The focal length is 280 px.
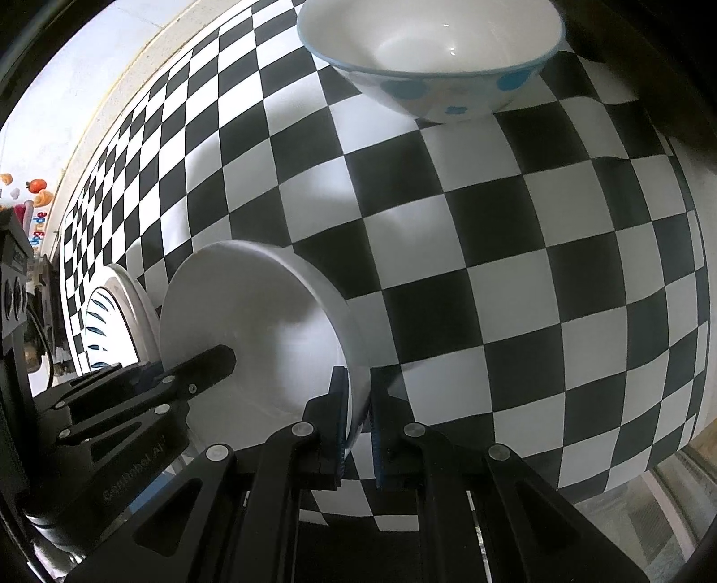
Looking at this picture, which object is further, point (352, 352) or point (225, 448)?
point (352, 352)

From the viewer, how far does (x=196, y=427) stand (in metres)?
0.147

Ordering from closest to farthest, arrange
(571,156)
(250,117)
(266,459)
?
(266,459) → (571,156) → (250,117)

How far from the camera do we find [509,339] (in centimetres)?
13.0

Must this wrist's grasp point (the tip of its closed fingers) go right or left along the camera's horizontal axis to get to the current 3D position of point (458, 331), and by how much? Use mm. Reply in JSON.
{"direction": "right", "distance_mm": 52}

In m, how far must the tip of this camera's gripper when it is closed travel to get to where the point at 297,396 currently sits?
0.054

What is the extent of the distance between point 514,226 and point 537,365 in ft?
0.251

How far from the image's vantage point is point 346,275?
153mm

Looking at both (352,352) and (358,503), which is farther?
(358,503)

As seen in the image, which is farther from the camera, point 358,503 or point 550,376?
point 358,503

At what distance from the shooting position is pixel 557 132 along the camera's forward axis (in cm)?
10.3

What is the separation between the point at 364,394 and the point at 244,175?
0.164 metres

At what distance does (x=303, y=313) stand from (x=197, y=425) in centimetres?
10.7

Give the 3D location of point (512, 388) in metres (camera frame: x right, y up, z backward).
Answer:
(0.087, -0.047, -0.132)

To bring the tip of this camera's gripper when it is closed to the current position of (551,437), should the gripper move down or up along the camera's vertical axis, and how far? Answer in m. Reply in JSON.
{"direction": "down", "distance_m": 0.047}

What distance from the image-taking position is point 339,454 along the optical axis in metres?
0.072

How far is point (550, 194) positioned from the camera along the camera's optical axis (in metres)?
0.114

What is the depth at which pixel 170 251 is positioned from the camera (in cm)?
19.9

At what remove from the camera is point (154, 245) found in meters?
0.208

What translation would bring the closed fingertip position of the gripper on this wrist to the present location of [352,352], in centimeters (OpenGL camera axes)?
(-0.3, 1.8, 2.4)

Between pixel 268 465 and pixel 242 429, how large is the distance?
0.372 feet

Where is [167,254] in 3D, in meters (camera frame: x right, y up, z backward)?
(-0.168, 0.043, -0.201)

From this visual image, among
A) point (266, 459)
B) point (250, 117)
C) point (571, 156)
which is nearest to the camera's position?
point (266, 459)

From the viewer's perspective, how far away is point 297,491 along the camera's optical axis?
2.34 inches

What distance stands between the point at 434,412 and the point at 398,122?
0.552 ft

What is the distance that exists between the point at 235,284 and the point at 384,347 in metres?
0.091

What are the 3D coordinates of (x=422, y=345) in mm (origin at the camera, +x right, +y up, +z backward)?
(35, -22, -143)
